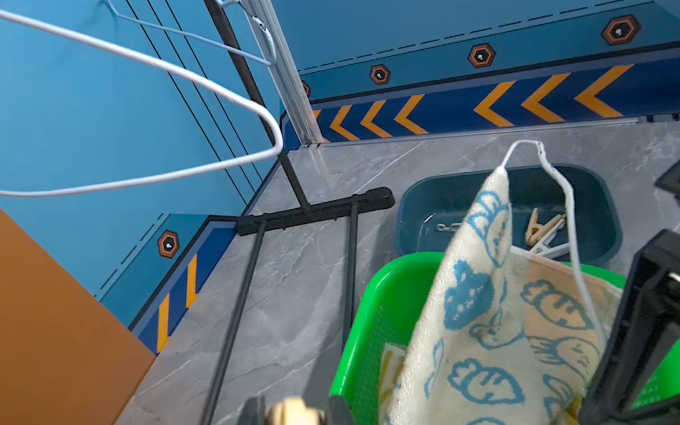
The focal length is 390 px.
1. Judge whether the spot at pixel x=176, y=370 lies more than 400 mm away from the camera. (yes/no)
yes
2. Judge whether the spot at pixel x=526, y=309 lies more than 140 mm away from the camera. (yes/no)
yes
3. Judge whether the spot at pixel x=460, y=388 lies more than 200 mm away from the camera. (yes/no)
yes
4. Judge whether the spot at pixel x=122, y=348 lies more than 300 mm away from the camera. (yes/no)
yes
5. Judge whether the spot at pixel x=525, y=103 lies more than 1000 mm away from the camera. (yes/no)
no
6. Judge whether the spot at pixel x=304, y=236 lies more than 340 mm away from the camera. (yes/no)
yes
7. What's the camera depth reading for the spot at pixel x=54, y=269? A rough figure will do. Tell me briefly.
About 478 mm from the camera.
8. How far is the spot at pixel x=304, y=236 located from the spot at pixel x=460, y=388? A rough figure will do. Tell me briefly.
~453 mm
